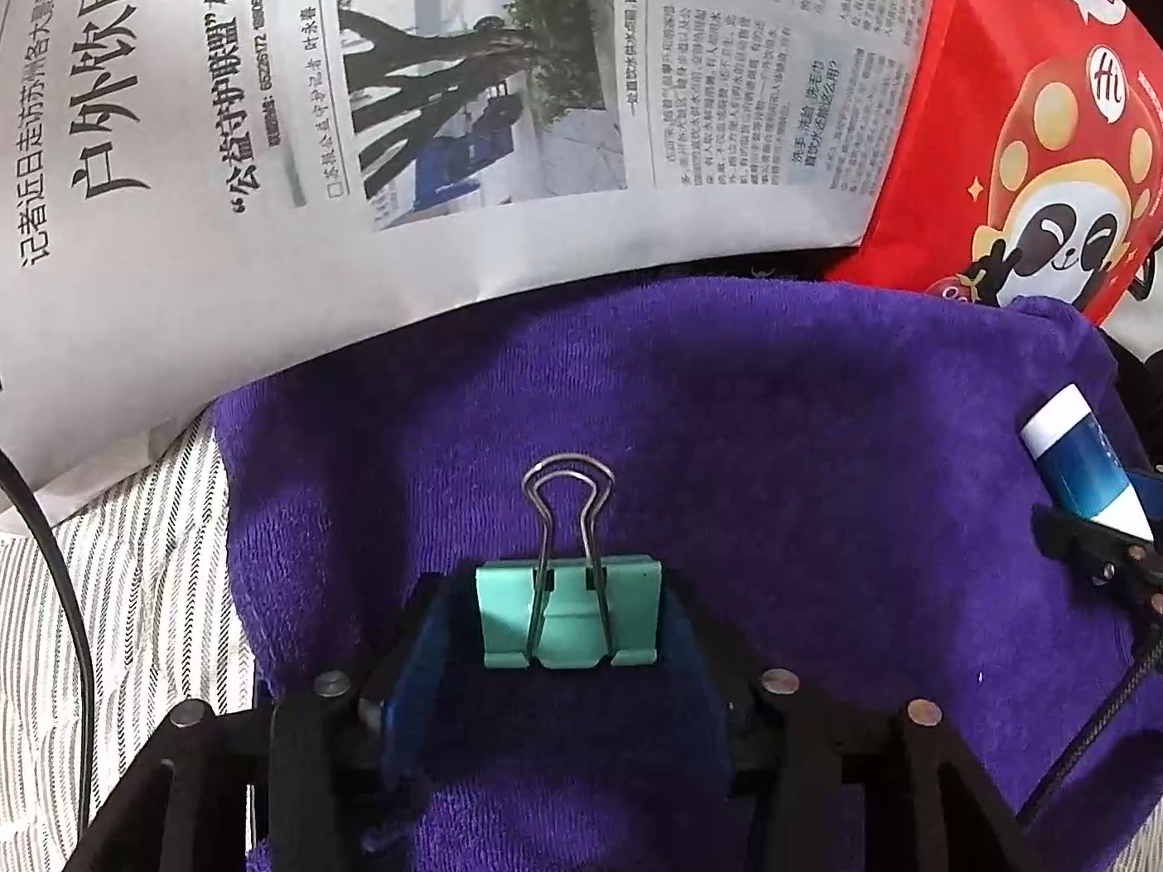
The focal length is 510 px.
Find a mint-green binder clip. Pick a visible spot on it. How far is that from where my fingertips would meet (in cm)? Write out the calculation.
Where the fingertips would meet: pixel (554, 585), depth: about 13.1 cm
Mint-green binder clip: pixel (579, 611), depth: about 10.3 cm
Forward = object depth - fingertip depth = 10.3 - 13.1 = -2.8 cm
Right of the fingertips: about 0.5 cm
Down from the fingertips: about -0.2 cm
Total distance = sqrt(forward^2 + right^2 + down^2) = sqrt((-2.8)^2 + 0.5^2 + (-0.2)^2) = 2.9 cm
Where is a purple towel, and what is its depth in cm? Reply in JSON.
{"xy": [818, 450], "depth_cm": 12.9}
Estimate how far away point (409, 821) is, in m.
0.086
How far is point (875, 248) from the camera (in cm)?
11.9
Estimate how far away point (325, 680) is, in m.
0.073
